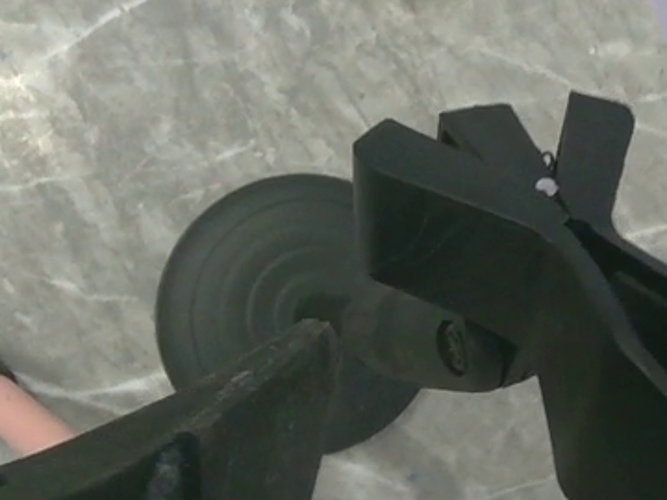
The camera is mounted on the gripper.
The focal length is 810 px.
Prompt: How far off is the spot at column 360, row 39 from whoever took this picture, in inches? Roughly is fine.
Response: 14 in.

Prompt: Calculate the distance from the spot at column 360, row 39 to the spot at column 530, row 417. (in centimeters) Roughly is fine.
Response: 18 cm.

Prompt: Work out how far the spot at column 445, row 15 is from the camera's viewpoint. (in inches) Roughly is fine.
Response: 14 in.

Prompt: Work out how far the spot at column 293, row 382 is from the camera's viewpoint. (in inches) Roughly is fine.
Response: 5 in.

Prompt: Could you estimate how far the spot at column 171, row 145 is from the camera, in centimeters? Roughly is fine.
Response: 32 cm.

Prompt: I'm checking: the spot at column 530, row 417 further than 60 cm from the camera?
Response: No.

